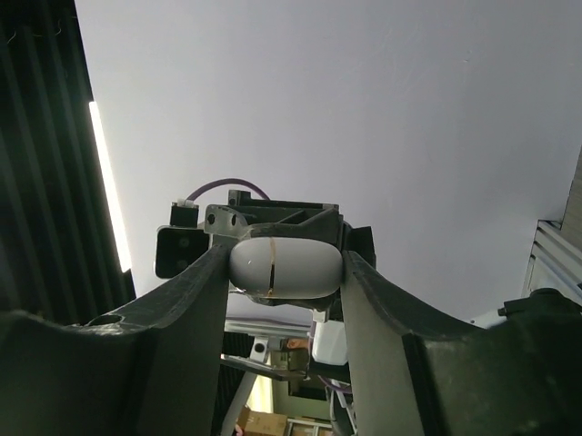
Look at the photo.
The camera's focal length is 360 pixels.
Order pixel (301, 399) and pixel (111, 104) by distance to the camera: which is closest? Pixel (111, 104).
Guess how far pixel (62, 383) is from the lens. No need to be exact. About 4 cm.
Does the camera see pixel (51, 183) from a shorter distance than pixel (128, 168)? No.
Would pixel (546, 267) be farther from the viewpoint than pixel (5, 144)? No.
